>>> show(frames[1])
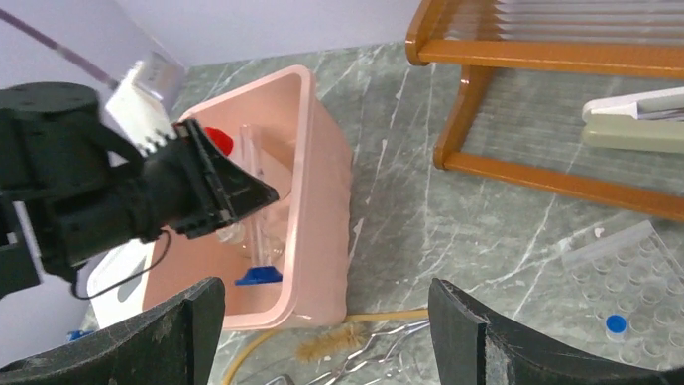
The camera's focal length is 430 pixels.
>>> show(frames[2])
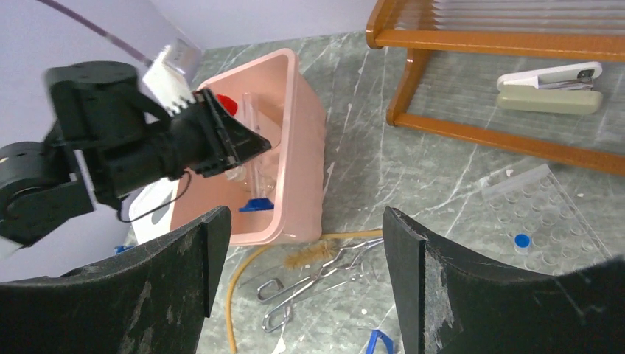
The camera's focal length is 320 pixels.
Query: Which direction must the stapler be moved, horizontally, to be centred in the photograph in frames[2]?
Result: left
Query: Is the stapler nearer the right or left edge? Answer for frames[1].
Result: right
